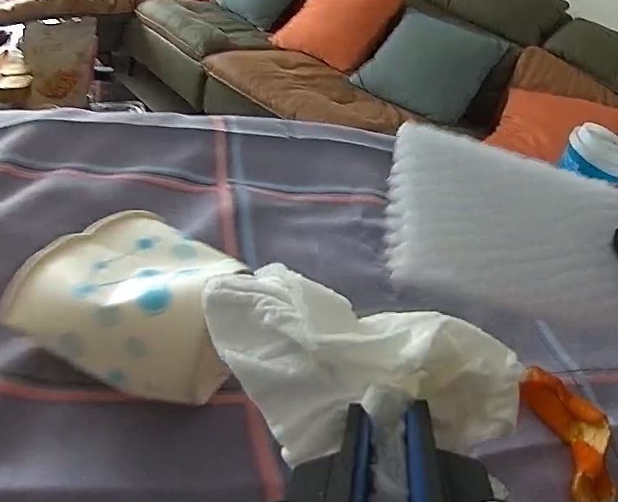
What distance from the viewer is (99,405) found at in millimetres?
170

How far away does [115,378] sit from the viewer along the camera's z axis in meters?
0.163

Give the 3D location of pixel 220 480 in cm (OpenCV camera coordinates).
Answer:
(-3.2, 7.7, 15.9)

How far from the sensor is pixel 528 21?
1.439 m

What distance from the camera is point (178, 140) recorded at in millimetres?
327

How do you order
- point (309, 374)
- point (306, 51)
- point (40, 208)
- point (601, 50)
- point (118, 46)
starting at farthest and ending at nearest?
point (118, 46), point (306, 51), point (601, 50), point (40, 208), point (309, 374)

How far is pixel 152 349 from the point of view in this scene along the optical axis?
6.16 inches

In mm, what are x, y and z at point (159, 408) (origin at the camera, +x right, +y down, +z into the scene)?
(-57, 56, 177)

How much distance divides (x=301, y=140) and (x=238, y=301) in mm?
246

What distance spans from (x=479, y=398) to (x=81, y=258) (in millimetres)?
146

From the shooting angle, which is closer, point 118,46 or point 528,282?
point 528,282

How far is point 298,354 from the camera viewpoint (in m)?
0.127

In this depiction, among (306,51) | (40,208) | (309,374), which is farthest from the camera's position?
(306,51)

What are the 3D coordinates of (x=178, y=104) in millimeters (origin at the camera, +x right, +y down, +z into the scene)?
(-522, -570, 1905)

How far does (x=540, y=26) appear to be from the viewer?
1428 millimetres

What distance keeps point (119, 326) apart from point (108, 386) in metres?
0.037

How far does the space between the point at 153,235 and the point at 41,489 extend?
110 millimetres

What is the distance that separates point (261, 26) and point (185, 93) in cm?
44.5

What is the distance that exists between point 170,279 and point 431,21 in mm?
1610

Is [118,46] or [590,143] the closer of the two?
[590,143]

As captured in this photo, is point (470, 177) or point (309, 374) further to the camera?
point (470, 177)

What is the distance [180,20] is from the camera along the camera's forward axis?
1805mm

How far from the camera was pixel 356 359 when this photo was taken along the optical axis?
0.123m
